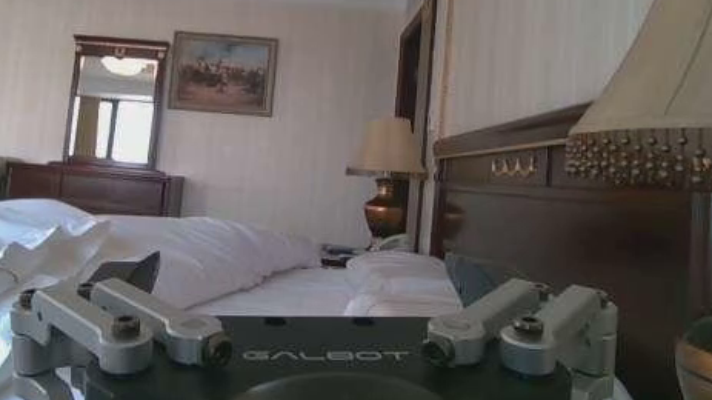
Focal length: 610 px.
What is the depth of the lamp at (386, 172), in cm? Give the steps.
Actual span: about 56.5 cm
Opposite edges: (369, 121), (403, 223)
Span in the image = sqrt((403 - 369)^2 + (223 - 121)^2) = 108 px
Depth = focal length * actual span / span in the image = 610 * 56.5 / 108 = 319.1 cm
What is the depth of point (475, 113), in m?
2.393
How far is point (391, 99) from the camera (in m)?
4.511
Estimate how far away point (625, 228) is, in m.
1.156
